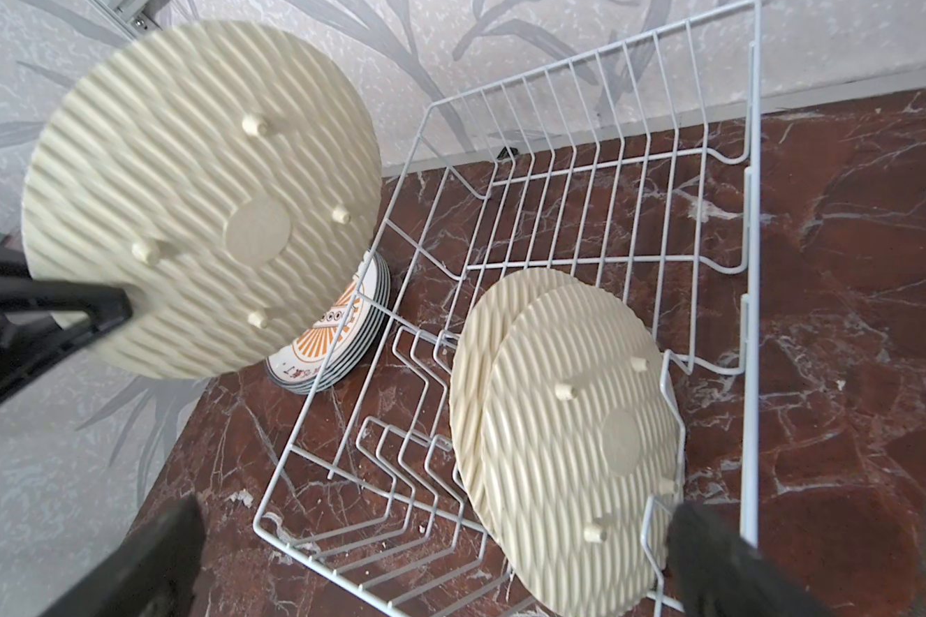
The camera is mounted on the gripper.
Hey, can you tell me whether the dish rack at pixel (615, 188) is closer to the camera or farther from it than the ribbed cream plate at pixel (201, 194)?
farther
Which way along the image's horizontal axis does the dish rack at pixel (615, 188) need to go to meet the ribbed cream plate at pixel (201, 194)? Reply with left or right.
left
